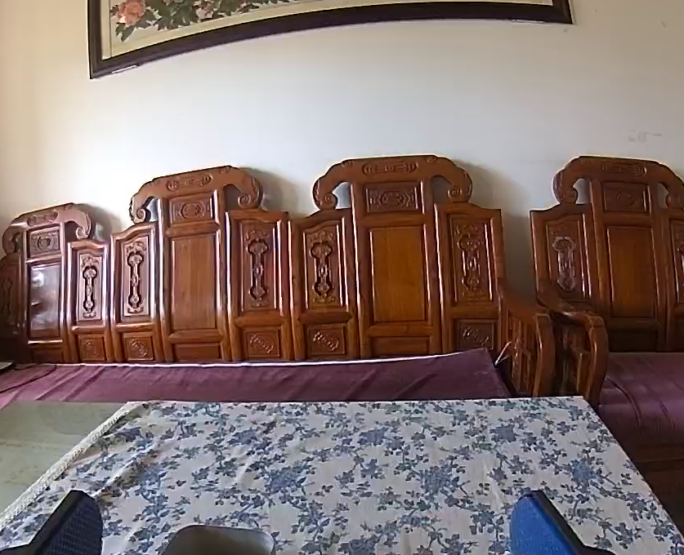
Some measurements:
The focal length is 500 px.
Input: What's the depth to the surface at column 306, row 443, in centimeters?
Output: 82.5 cm
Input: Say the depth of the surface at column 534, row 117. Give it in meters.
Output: 1.592 m
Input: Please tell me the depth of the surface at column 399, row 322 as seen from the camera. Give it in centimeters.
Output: 161.8 cm
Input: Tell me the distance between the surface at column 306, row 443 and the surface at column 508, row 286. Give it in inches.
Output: 39.0 in
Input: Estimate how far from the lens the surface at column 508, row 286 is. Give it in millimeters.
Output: 1571 mm
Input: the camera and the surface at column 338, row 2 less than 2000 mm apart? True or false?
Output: true
